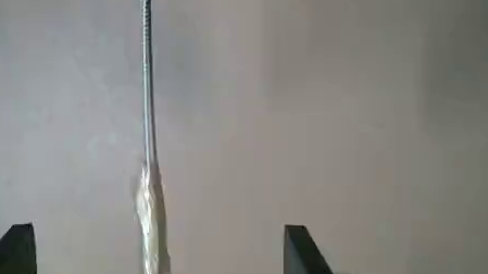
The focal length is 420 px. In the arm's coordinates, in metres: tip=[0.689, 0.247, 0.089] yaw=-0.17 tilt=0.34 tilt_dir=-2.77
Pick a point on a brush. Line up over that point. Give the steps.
Brush: pixel (148, 147)
Spot straight below the gripper: (217, 136)
Error right in the picture: about -0.043 m
Error up in the picture: about -0.012 m
Picture right, in the arm's axes = (cos(yaw), sin(yaw)) = (cos(-0.17), sin(-0.17)) = (0.986, -0.169)
Picture up, in the arm's axes = (-sin(yaw), cos(yaw)) = (0.169, 0.986)
Move = error right * picture right + error up * picture up = -0.043 * (0.986, -0.169) + (-0.012) * (0.169, 0.986) = (-0.044, -0.005) m
Goal = tip + move = (0.689, 0.247) + (-0.044, -0.005) = (0.645, 0.242) m
Length of the move = sqrt((-0.044)^2 + (-0.005)^2) = 0.044 m
Lined up to begin with (within 0.02 m)? 0.044 >= 0.02, so no
